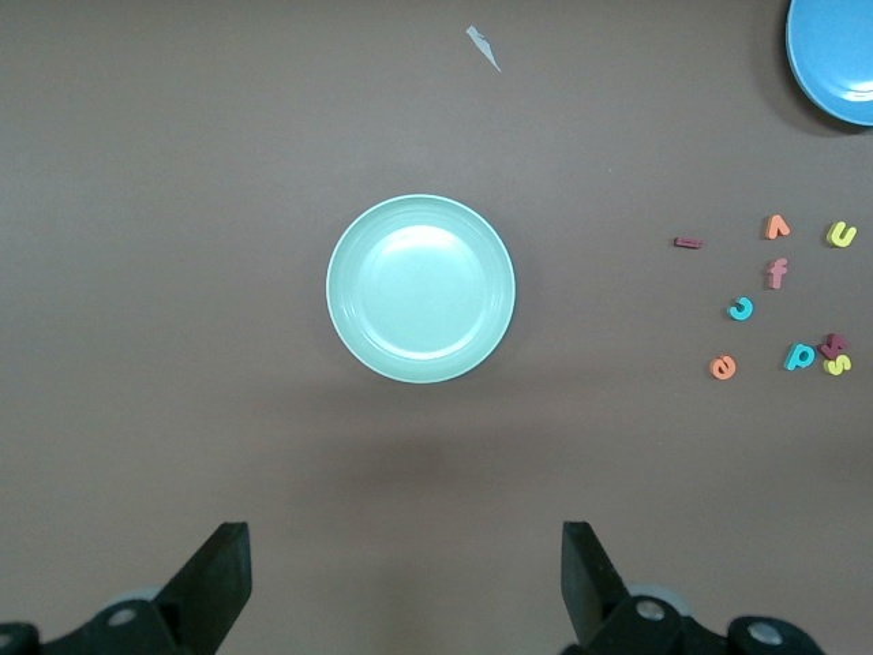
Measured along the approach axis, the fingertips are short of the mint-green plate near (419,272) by 41.5 centimeters.
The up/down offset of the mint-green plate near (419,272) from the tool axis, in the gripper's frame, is 9.2 centimeters up.
